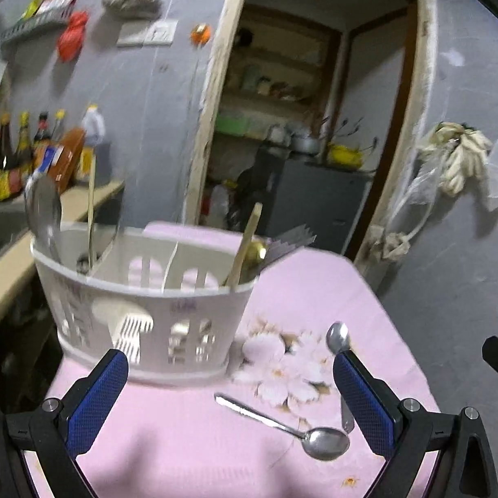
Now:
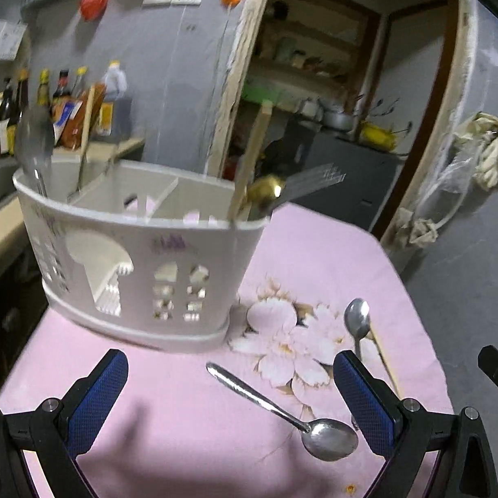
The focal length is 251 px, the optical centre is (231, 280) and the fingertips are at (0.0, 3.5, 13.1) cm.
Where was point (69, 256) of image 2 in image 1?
[95, 319]
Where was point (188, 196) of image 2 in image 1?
[186, 256]
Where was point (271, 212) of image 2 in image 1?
[260, 273]
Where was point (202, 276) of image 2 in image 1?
[204, 324]
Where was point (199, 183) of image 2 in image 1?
[196, 246]
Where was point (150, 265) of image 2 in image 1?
[168, 323]
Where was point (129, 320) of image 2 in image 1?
[147, 366]
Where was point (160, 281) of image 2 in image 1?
[175, 334]
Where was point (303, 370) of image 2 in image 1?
[296, 389]
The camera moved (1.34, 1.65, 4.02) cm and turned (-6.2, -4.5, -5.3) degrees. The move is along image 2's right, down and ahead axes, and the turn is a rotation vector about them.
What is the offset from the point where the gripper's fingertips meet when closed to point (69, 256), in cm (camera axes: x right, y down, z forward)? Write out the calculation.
Same point in image 1: (95, 319)
Lens distortion: too large to triangulate
Estimated depth ≈ 13.8 cm
Right of the camera ≈ -10.5 cm
Down from the camera ≈ -1.5 cm
Offset = (right, down, depth) - fingertips = (-10.5, -1.5, 13.8) - (0.0, 3.5, 13.1) = (-10.5, -5.0, 0.7) cm
Between the fingers? no
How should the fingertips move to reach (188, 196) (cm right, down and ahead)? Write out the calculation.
Same point in image 1: (186, 256)
Lens distortion: too large to triangulate
Estimated depth ≈ 17.7 cm
Right of the camera ≈ -3.1 cm
Down from the camera ≈ -6.3 cm
Offset = (right, down, depth) - fingertips = (-3.1, -6.3, 17.7) - (0.0, 3.5, 13.1) = (-3.1, -9.8, 4.6) cm
Between the fingers? no
